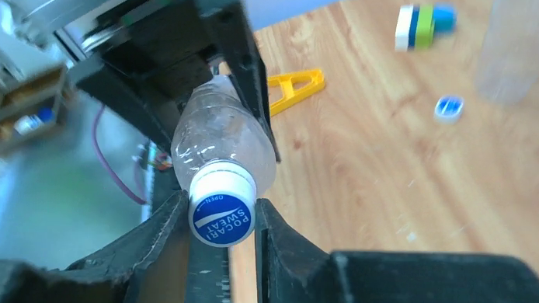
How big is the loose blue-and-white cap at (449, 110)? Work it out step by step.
Real size: about 3.7 cm
Opposite edges: (449, 95), (449, 123)
Apparent size = 123 - 95 = 28 px
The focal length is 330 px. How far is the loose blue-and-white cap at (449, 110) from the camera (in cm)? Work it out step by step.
Depth = focal length * real size / apparent size = 330 * 3.7 / 28 = 43.6 cm
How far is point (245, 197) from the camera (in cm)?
14.5
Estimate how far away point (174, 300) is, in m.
0.11
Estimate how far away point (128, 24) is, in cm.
16.7
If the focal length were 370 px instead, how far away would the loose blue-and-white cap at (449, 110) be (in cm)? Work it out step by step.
Depth = focal length * real size / apparent size = 370 * 3.7 / 28 = 48.9 cm
